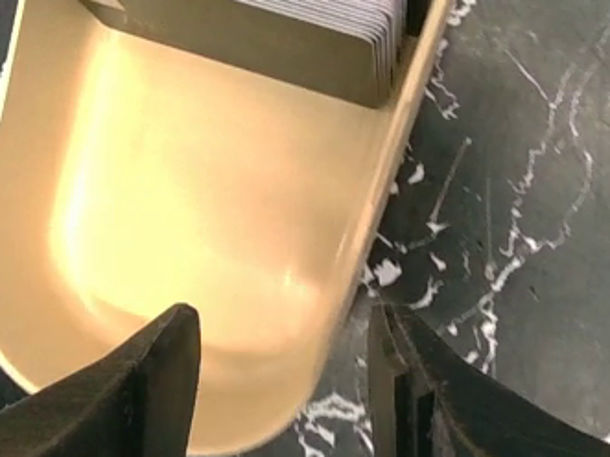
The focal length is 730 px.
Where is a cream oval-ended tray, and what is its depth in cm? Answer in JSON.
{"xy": [159, 175], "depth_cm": 22.1}
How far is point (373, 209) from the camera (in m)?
0.181
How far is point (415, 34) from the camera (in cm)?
18.0
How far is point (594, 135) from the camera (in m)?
0.199
